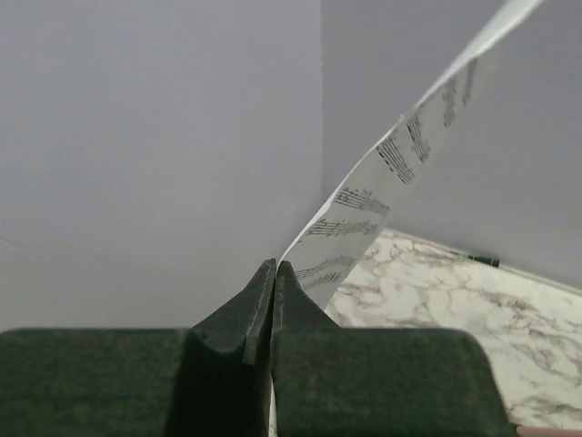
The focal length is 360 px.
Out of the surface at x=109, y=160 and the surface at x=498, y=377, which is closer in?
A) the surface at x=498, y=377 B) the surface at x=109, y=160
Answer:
B) the surface at x=109, y=160
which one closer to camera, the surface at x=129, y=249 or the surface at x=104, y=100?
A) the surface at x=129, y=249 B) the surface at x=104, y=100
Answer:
B) the surface at x=104, y=100
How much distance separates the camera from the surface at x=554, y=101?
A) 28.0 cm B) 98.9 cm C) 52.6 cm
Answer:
C) 52.6 cm
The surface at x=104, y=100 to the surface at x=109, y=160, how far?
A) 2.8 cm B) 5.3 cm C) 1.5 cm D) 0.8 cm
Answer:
B) 5.3 cm
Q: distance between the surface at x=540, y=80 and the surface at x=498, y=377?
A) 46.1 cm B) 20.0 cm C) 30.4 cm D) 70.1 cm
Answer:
A) 46.1 cm
